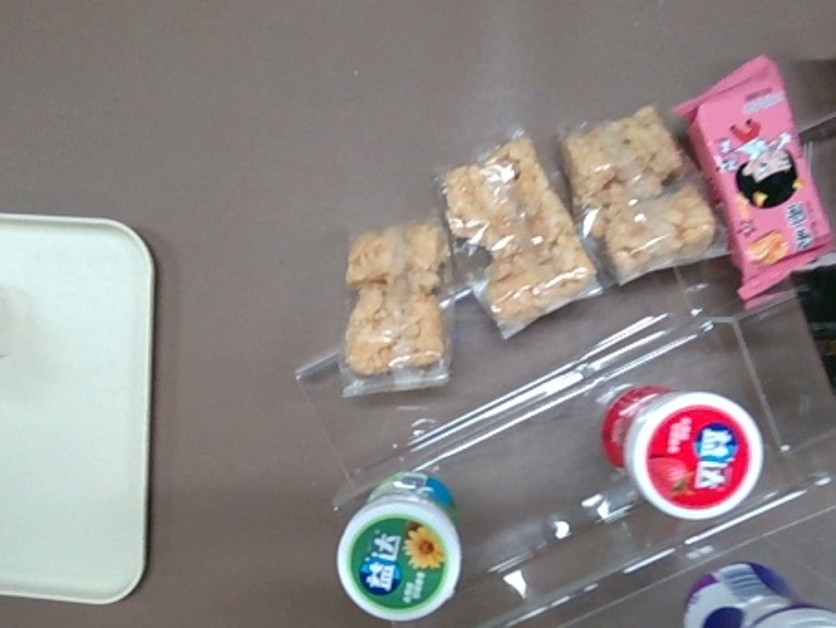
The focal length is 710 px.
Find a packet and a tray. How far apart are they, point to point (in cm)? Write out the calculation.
Packet: at (750, 154), depth ≈ 38.4 cm
Tray: at (30, 438), depth ≈ 49.8 cm
Difference in the image plane ≈ 48.7 cm
Depth difference = 49.8 - 38.4 = 11.4 cm
Straight-line distance = √(difference in the image plane² + depth difference²) = √(48.7² + 11.4²) = 50.0 cm
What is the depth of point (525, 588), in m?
0.484
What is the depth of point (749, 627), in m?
0.266
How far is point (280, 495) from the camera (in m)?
0.491
